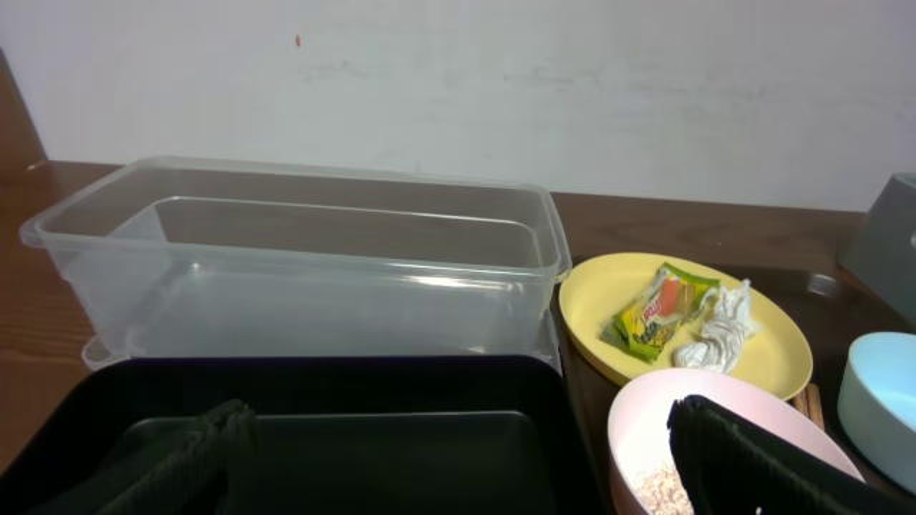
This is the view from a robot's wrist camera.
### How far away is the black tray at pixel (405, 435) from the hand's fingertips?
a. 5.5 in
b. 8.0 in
b.

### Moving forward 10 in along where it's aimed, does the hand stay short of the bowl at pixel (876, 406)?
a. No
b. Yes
a.

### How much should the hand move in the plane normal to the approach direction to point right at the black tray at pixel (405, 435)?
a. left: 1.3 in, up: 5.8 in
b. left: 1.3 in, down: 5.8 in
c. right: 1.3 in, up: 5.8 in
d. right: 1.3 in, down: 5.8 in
b.

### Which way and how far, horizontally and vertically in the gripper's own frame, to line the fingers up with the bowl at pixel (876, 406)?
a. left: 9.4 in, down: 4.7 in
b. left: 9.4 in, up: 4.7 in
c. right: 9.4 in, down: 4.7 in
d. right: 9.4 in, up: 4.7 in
c.

